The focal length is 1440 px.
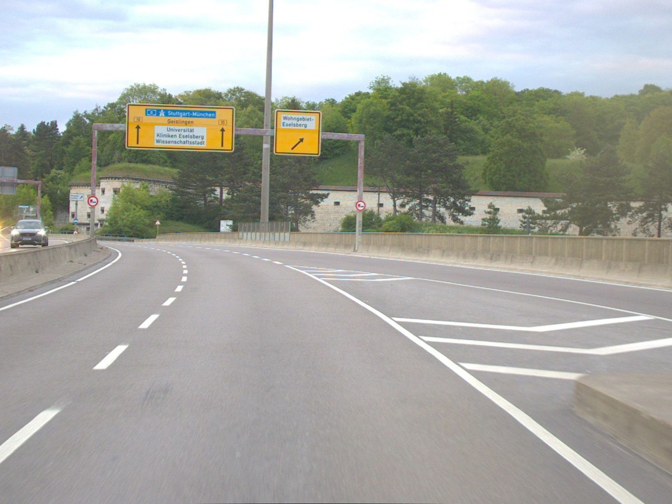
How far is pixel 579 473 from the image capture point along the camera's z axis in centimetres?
895

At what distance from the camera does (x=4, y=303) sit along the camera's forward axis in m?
26.7

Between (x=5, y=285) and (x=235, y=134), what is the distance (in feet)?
153

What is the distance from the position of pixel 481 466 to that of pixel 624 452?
1.23 metres

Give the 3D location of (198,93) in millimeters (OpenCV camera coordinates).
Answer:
(-7352, -8453, 76823)

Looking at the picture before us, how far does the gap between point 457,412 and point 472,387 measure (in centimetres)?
187

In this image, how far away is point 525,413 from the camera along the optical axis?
11.8 metres

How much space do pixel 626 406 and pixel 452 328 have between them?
11137mm

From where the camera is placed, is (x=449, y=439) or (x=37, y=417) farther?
(x=37, y=417)

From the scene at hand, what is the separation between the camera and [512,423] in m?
11.3

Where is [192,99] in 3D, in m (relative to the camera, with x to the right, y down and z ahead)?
(-7.64, -8.09, 76.79)

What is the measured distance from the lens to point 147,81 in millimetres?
76316

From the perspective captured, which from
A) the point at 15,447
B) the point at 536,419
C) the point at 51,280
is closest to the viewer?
the point at 15,447

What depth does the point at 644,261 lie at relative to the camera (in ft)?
130

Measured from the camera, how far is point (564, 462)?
9464 mm

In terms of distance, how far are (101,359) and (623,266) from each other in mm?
27299

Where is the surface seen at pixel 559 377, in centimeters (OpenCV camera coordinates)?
(226, 126, 1461)

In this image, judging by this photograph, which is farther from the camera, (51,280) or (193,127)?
(193,127)

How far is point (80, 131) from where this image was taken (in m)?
76.1

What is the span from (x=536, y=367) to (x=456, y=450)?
230 inches

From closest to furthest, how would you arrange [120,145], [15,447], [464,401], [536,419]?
[15,447], [536,419], [464,401], [120,145]

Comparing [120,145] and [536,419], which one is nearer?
[536,419]

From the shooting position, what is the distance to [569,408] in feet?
39.7
